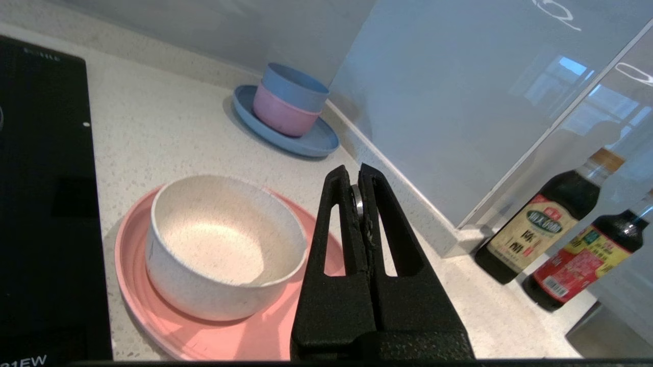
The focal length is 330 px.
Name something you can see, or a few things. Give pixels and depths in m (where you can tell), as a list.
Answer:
- black cooktop (46,193): 0.248 m
- blue plate (306,142)
- pink plate (245,337)
- blue bowl (293,86)
- pink bowl (280,114): 0.498 m
- cream bowl (219,245)

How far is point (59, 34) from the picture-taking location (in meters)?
0.444

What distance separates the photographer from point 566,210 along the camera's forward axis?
44.0 cm

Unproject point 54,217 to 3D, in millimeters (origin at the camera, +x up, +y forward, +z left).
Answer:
(-22, 237, 196)

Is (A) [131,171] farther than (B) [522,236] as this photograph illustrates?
No

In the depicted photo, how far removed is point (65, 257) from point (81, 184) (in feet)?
0.249

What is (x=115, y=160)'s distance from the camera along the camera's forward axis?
12.69 inches

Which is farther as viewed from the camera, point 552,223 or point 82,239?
point 552,223

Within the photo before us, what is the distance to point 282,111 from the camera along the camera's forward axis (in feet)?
1.627

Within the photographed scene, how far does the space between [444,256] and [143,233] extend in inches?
15.49

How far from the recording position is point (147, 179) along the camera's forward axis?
1.057 ft

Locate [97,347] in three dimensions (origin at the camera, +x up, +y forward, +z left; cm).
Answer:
(-9.3, 19.0, 13.2)

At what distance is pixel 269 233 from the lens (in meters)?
0.300

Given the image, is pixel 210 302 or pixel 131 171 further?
pixel 131 171

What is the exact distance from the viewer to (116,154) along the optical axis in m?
0.328

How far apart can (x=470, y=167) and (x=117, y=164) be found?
453 mm

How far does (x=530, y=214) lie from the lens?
1.530ft

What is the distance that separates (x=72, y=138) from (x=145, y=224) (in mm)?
126
